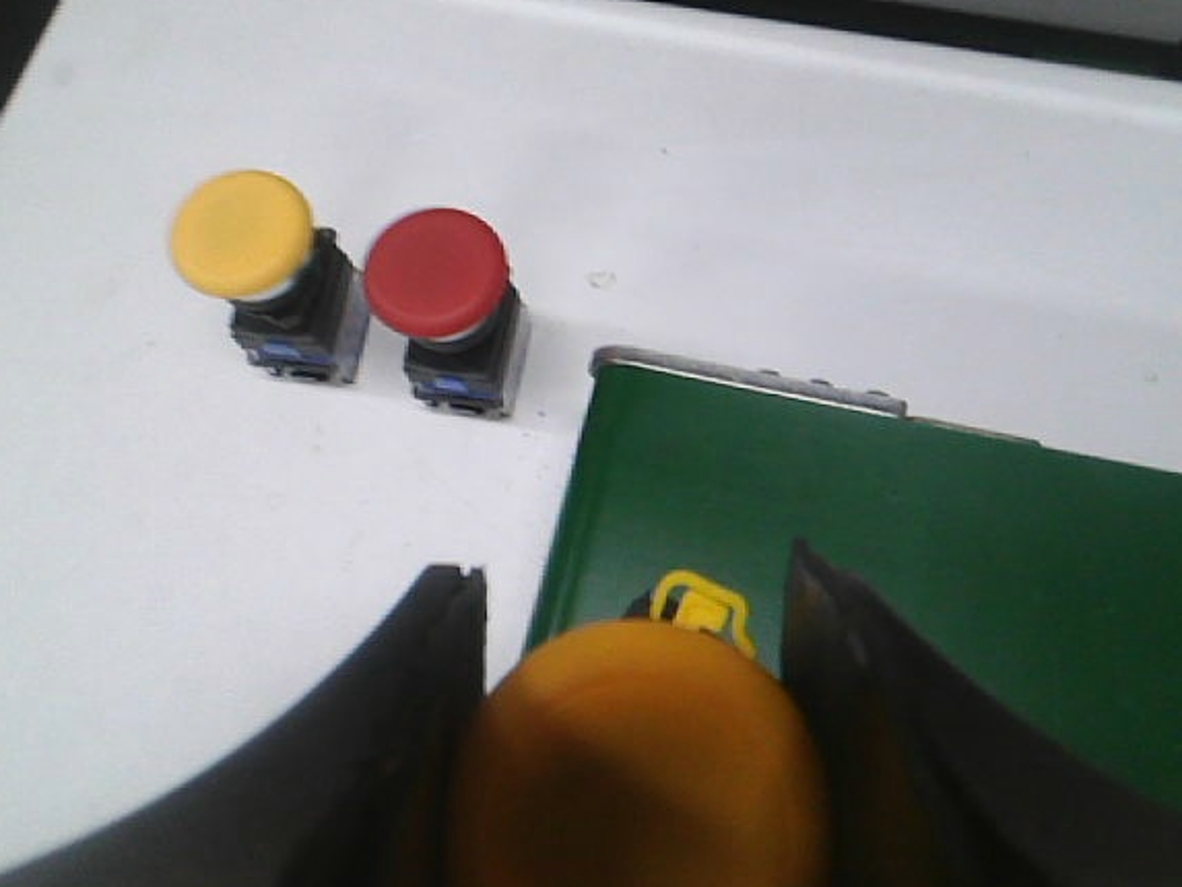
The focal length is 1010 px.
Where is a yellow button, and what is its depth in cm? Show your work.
Pixel: (242, 236)
Opposite edges: (172, 234), (312, 234)
Size in pixels = 312 - 172 = 140 px
Physical size ~ 3.6 cm
Depth = focal length * physical size / size in pixels = 1010 * 3.6 / 140 = 26.0 cm
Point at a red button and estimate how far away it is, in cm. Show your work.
Pixel: (438, 271)
Opposite edges: (366, 274), (508, 274)
Size in pixels = 508 - 366 = 142 px
Physical size ~ 3.7 cm
Depth = focal length * physical size / size in pixels = 1010 * 3.7 / 142 = 26.3 cm
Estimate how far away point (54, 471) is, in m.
0.327
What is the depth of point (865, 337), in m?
0.334
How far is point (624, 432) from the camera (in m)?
0.256
